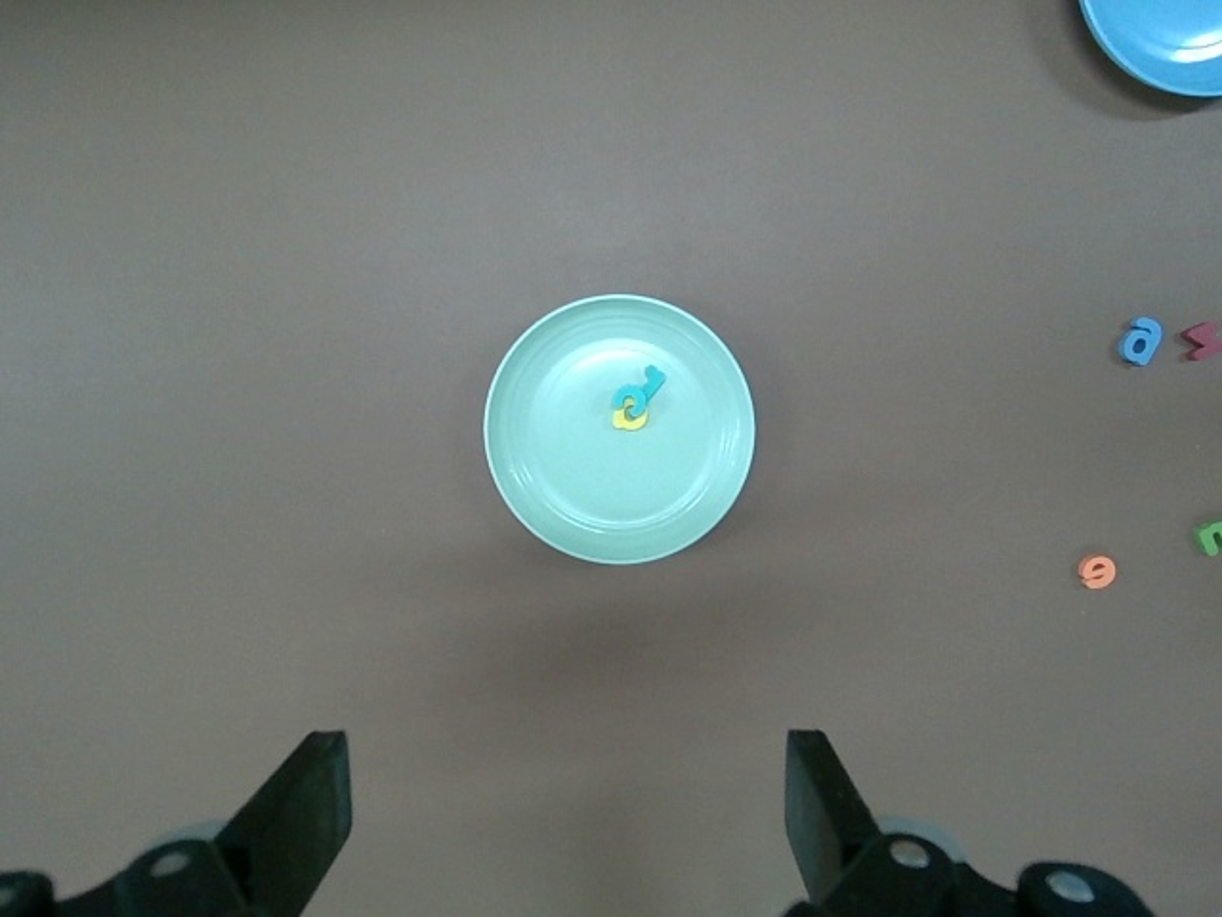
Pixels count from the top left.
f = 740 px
38 cm wide hole, the pale mint-green plate near x=608, y=495 pass or not
Answer yes or no.
Answer: yes
How far is the pale mint-green plate near x=608, y=495 from me, looking through this camera? A rough figure will do.
Answer: ~56 cm
